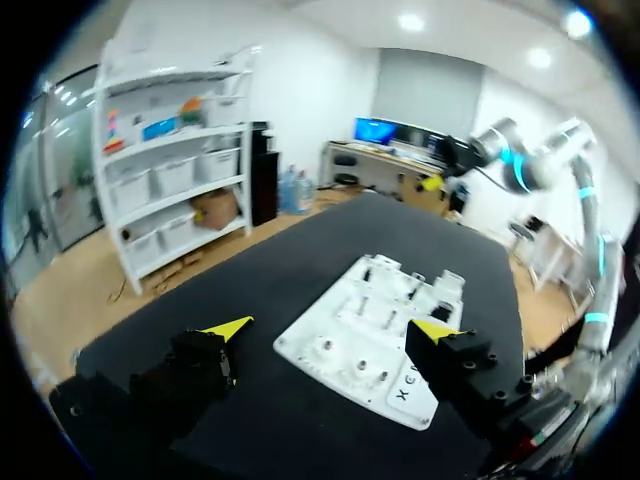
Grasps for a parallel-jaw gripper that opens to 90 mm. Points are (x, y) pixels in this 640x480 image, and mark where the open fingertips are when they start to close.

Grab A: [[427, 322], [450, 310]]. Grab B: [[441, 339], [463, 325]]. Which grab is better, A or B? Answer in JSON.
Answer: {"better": "A", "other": "misses"}

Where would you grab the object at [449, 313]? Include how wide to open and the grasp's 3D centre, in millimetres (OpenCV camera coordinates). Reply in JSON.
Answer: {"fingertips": [[421, 306], [457, 325]], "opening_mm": 80, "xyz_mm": [199, 129, 328]}

